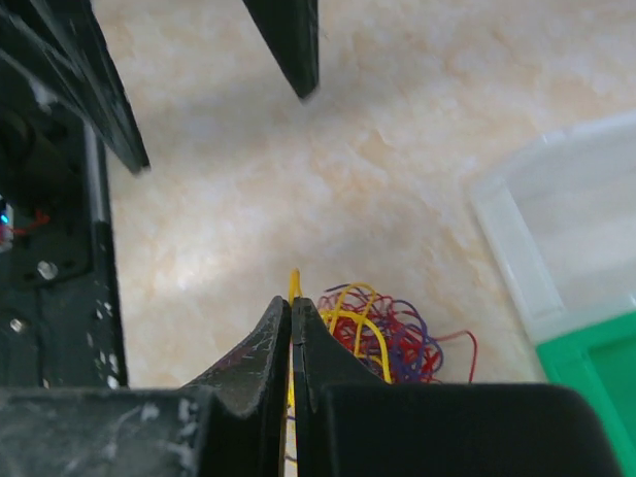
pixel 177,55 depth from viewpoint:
18 in
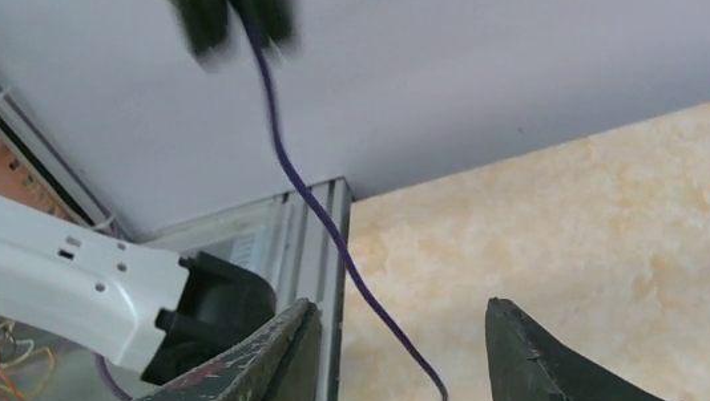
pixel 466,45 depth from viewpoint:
23 in
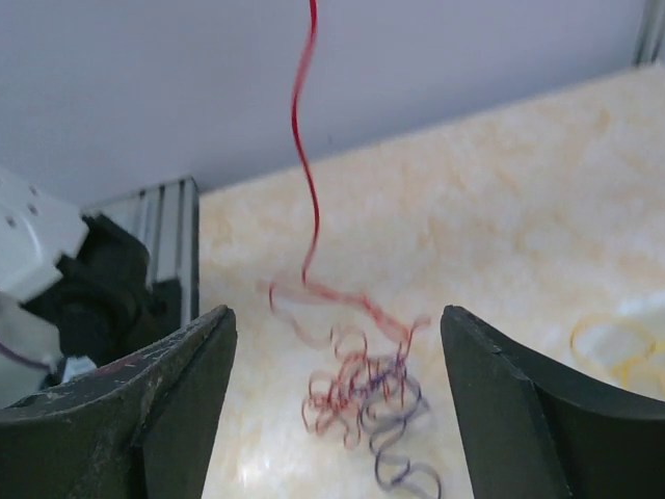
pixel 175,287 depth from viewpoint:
20 in
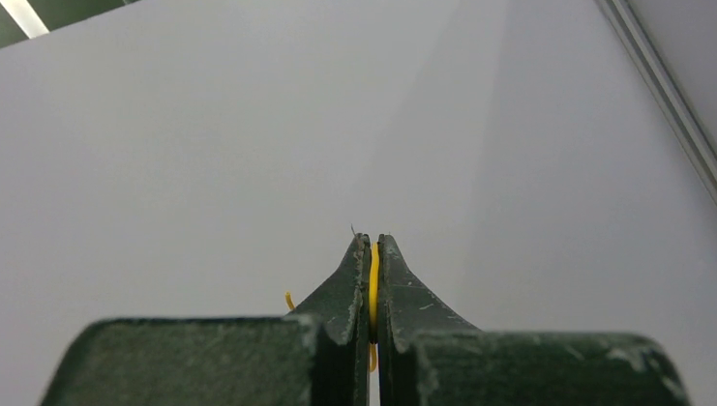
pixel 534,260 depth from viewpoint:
22 in
